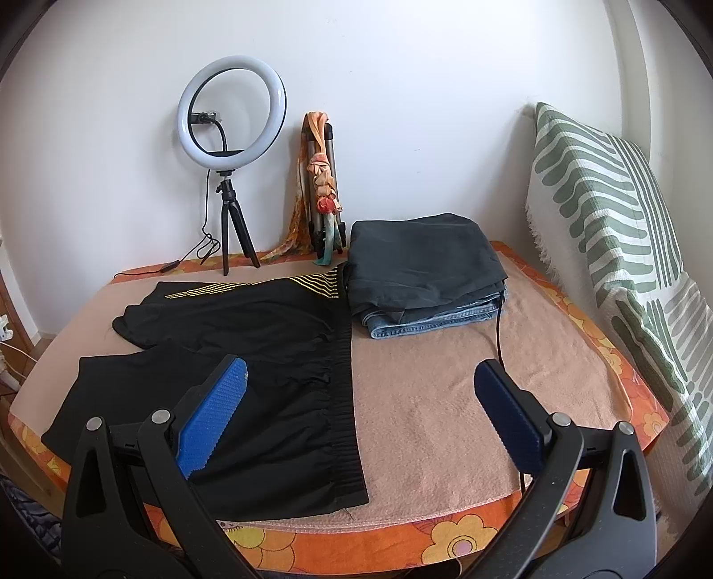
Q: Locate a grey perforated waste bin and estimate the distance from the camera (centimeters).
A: There isn't a grey perforated waste bin in this view.
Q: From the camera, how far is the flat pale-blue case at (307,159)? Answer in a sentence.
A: I'd need a view that shows the flat pale-blue case, and this one doesn't.
